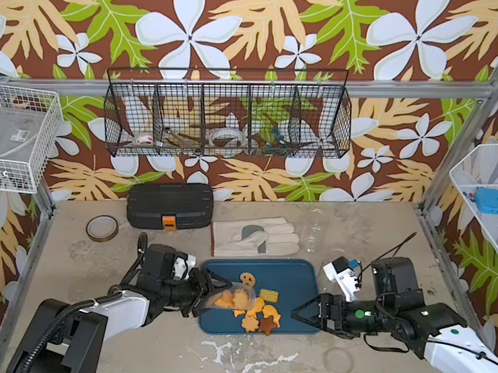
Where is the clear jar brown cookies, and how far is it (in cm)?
(313, 235), 111.5 cm
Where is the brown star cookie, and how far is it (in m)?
(268, 325), 0.954 m
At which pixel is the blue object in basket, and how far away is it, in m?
(489, 201), 0.878 m
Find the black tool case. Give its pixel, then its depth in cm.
(164, 207), 115.6 cm
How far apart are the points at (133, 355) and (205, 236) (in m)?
0.399
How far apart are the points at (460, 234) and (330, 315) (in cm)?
65.6
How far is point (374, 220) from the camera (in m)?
1.209
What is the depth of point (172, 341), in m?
0.950
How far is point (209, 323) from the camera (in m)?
0.970
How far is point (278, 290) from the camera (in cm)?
102.6
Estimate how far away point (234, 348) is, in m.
0.940
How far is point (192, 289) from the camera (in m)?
0.844
